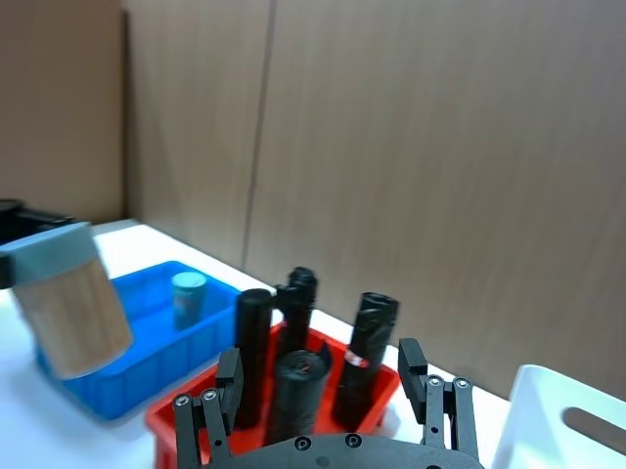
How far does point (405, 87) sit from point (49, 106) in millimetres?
680

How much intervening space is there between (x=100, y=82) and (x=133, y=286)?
1.648 feet

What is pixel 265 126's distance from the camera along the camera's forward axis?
698 millimetres

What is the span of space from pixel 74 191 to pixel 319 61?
61.0 cm

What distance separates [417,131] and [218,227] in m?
0.454

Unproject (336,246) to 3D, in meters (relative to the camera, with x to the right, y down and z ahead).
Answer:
(0.045, 0.020, 0.672)

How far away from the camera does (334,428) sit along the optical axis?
0.458 m

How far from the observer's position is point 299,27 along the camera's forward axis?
0.620m

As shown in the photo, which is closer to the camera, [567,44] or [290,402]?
[290,402]

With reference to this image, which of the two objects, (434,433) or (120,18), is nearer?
(434,433)

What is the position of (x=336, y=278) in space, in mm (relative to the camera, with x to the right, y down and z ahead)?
(46, 78, 685)

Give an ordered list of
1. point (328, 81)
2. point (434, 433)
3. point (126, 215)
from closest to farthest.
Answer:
point (434, 433) < point (328, 81) < point (126, 215)

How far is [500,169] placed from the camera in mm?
510

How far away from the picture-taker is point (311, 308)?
482 mm

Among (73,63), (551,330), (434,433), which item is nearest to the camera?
(434,433)

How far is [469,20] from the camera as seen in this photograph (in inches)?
19.37

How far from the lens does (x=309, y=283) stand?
0.471 m

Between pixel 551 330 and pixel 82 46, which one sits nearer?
pixel 551 330

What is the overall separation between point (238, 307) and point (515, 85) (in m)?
0.432

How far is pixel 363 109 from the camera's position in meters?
0.595

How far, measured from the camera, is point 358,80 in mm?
589

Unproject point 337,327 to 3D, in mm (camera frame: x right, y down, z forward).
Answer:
(47, 164, 680)

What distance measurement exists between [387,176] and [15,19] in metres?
0.698
